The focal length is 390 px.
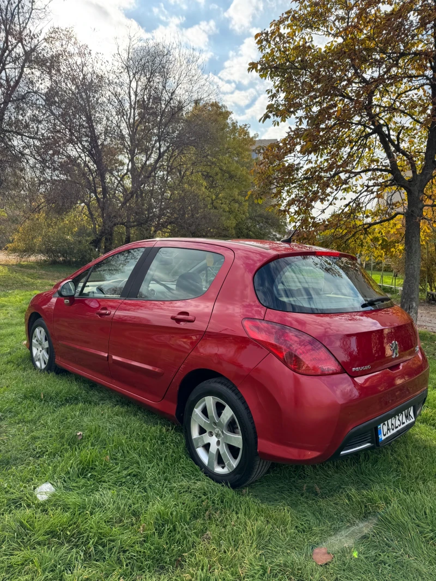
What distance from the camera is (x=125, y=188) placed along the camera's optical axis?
21766 mm

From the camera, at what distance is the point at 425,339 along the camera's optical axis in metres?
8.62

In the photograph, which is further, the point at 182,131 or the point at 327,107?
the point at 182,131

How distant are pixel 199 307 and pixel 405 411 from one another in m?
1.58

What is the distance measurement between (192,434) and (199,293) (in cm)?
99

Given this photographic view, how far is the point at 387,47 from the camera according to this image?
6.32 metres

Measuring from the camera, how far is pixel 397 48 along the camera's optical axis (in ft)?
21.1

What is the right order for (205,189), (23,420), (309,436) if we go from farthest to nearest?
1. (205,189)
2. (23,420)
3. (309,436)

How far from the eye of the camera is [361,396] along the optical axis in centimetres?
222

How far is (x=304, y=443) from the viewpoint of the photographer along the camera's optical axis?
2182 mm

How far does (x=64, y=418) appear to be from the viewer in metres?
3.38

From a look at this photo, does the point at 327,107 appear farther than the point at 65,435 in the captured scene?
Yes

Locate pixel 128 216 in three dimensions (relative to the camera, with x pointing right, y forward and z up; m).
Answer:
(-4.64, 20.20, 3.87)

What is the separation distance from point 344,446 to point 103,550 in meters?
1.40

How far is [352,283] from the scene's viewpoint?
112 inches

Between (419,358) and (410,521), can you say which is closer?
(410,521)

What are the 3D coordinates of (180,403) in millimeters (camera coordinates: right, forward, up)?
(-280, 2873, -837)

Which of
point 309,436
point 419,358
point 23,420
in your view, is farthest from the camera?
point 23,420

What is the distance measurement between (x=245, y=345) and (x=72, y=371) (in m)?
2.42

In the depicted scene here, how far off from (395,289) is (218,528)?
19985 mm

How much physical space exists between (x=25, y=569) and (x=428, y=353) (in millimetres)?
7304

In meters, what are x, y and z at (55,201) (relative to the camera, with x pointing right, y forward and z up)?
(-6.76, 16.20, 3.72)

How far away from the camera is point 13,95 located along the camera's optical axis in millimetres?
14062
